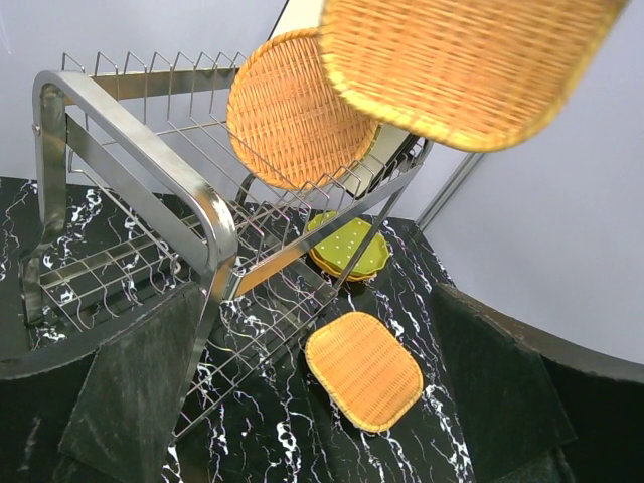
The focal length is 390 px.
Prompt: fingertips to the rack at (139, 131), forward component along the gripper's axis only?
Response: 5.3 inches

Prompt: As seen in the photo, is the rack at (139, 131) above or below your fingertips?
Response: Above

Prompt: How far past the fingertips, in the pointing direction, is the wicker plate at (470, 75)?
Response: 8.9 inches

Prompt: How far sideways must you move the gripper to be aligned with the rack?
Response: 4.6 inches left

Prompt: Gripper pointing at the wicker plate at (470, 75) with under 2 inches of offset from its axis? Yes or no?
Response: No

